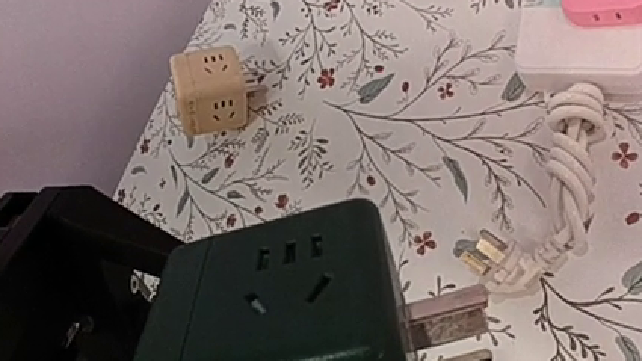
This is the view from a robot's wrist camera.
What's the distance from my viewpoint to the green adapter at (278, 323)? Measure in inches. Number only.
3.8

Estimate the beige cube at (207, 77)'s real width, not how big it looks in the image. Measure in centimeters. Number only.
5.7

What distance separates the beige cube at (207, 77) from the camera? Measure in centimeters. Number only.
40.7

